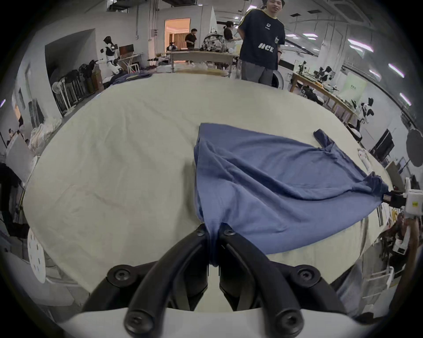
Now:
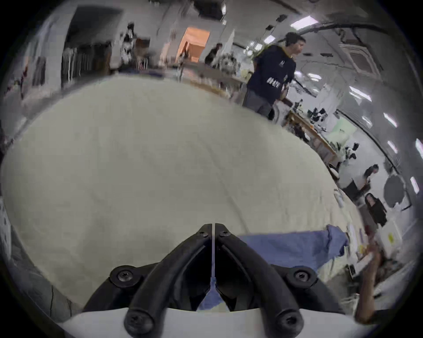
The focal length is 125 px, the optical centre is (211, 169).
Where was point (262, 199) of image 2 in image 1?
hidden
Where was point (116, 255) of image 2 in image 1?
[119, 235]
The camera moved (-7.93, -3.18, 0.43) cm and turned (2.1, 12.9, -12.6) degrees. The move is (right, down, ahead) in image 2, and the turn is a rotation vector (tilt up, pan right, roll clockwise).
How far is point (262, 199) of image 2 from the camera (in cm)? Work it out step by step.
In image 1: hidden, so can't triangulate
Estimated depth ~ 25.8 cm
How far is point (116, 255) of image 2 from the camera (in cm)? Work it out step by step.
In image 1: (119, 235)
Lens distortion: too large to triangulate
Estimated depth ~ 9.8 cm
